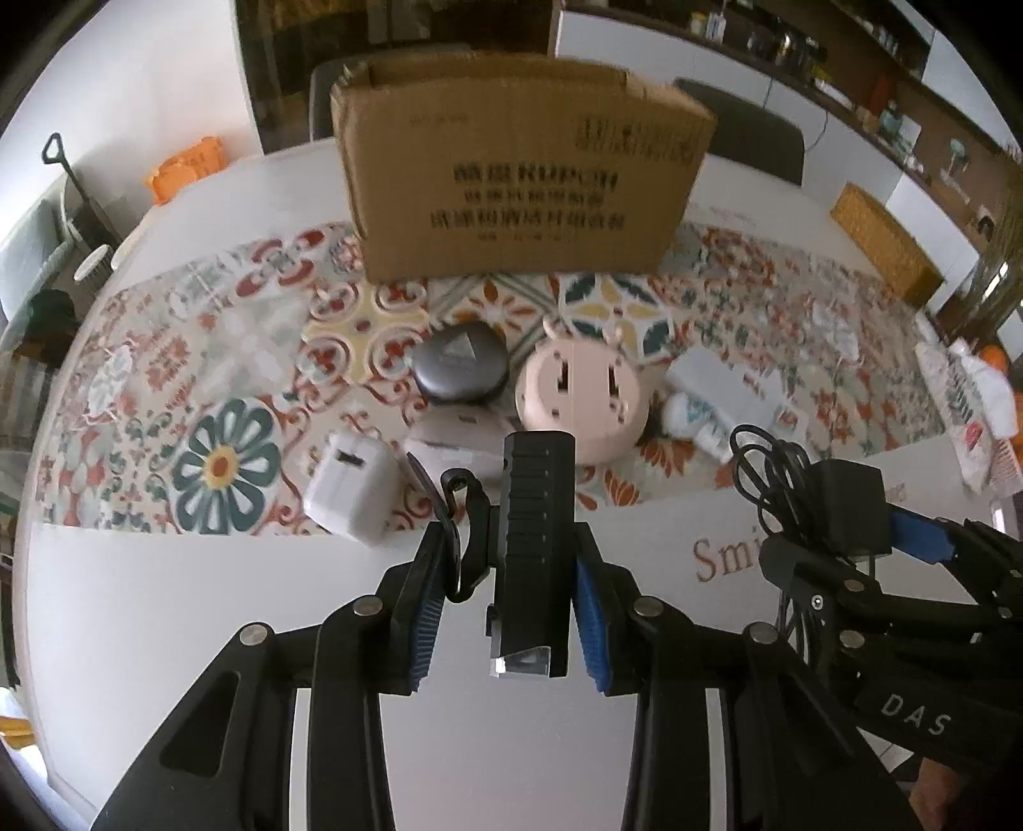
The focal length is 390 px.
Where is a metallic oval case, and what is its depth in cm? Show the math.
Location: (460, 365)
Edges: (414, 376), (508, 353)
Size in the image = √((508 - 414)² + (376 - 353)²) = 97 px
Actual size ≈ 5.2 cm
Distance = focal length × actual size / size in the image = 390 × 5.2 / 97 = 20.9 cm
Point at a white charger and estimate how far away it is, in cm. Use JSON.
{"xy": [350, 497], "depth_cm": 14.9}
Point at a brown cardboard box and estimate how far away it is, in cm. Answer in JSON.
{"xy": [481, 163], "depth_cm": 18.7}
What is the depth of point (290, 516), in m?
0.185
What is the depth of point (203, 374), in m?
0.222
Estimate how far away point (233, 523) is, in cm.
17.8
